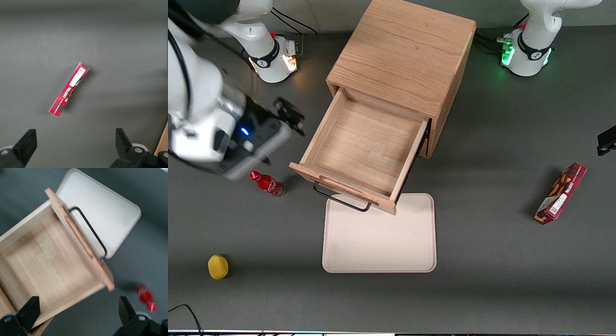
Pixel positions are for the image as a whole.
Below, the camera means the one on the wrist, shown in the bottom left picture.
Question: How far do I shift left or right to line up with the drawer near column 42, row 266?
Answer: 12.7 centimetres left

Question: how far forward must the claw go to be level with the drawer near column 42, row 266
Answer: ~26.5 centimetres

